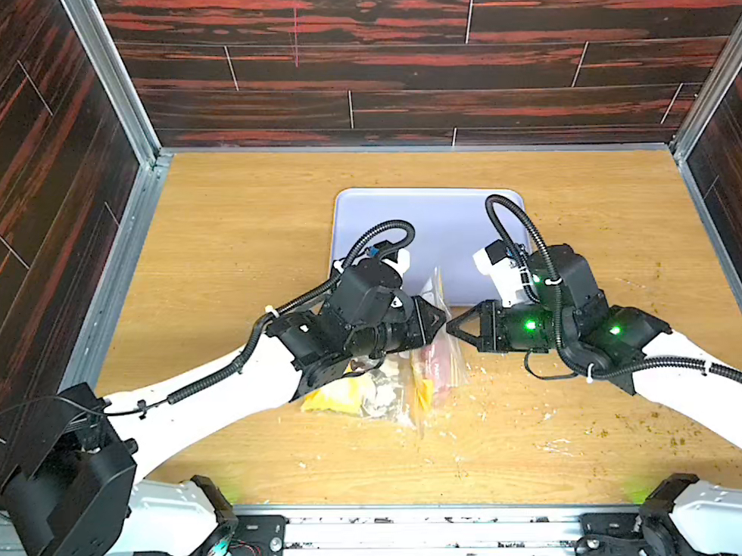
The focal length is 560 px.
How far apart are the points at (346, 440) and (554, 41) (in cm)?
77.8
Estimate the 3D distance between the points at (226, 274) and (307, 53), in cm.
44.2
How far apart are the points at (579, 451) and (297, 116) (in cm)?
80.8
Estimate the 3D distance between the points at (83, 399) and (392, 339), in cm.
35.0
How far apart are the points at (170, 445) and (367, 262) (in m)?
0.27
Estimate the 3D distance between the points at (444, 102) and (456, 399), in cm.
59.2
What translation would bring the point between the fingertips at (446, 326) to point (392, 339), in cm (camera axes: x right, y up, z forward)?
-7.7, 0.6, -10.1
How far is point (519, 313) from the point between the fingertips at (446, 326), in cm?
12.9
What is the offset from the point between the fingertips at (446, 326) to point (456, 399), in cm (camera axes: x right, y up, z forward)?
2.5, -13.5, 9.0
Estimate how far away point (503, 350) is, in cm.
69.1
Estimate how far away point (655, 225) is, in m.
1.10
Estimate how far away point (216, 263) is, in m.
1.04
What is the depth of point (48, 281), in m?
0.91
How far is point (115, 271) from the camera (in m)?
1.08
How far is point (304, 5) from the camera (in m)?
0.96
